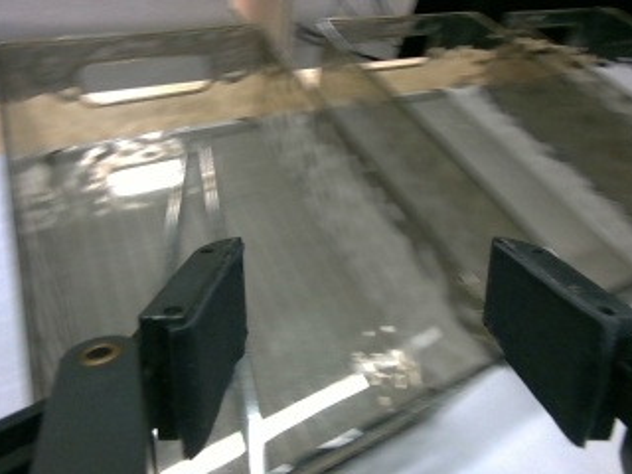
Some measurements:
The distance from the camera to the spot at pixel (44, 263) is 18 cm.
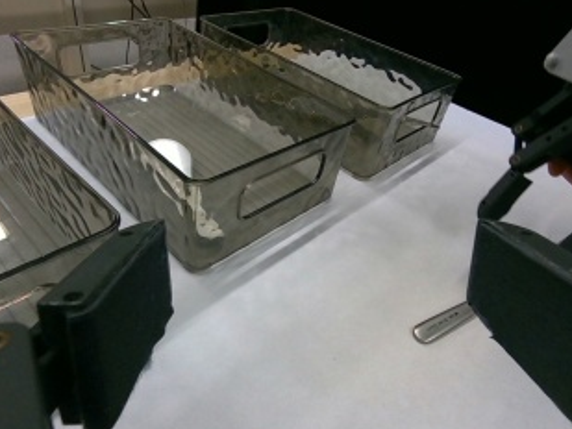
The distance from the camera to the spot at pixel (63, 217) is 25 cm.
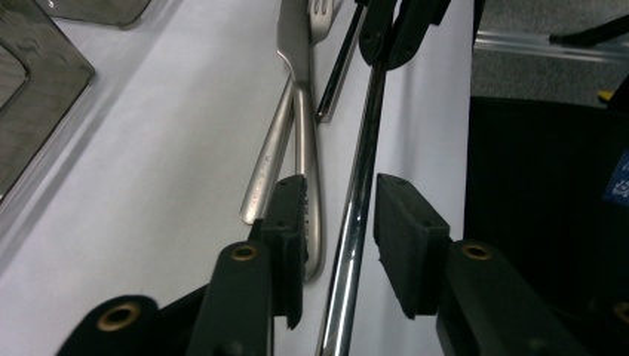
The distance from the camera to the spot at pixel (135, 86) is 21 cm.
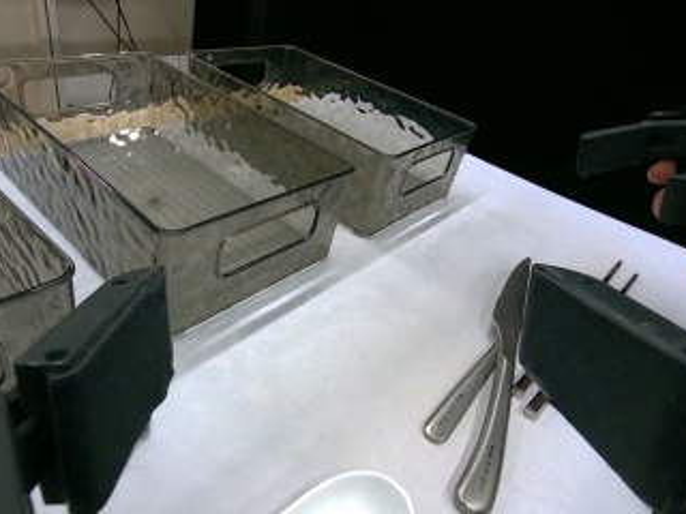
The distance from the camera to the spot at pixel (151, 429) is 22 cm.
